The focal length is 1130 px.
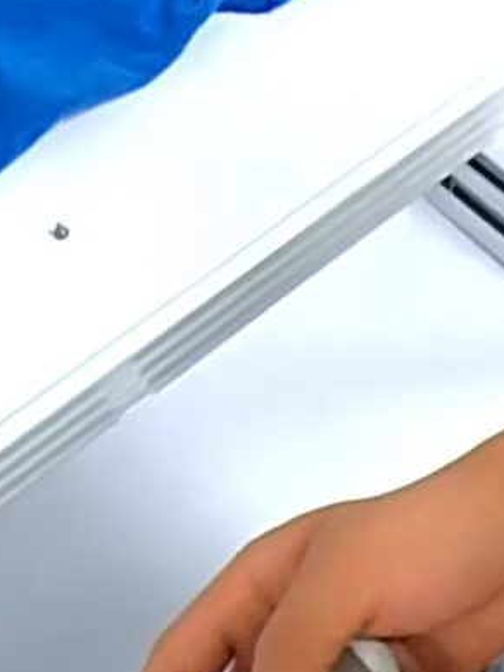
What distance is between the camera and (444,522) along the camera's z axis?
327mm

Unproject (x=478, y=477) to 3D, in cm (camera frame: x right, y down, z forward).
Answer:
(6.8, 4.2, 34.1)

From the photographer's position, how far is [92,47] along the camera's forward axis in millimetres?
581

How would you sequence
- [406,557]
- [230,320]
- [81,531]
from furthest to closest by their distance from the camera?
[81,531] > [230,320] > [406,557]

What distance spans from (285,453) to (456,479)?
1.03m

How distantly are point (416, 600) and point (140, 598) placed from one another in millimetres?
1114

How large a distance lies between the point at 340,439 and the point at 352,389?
0.07m

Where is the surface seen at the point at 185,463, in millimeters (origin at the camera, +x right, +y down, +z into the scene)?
(-78, 149, 1340)

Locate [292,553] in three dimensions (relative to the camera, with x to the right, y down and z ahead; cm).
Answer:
(1.2, 6.3, 33.4)

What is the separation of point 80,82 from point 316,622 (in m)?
0.35

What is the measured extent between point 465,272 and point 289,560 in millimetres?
1078

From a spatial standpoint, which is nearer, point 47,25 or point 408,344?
point 47,25

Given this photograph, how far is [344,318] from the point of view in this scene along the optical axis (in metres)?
1.33

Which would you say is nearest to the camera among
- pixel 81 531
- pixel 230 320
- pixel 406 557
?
pixel 406 557

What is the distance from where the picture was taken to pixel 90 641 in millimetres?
1383

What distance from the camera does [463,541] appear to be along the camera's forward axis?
0.33 m

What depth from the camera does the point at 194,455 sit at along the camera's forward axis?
1338mm

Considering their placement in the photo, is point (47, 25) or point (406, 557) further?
point (47, 25)

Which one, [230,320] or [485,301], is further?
[485,301]

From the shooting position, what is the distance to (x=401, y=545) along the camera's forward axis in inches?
12.57

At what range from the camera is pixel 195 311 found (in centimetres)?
51.9

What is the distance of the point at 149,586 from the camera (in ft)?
4.55

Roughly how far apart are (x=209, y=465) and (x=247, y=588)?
3.351 feet
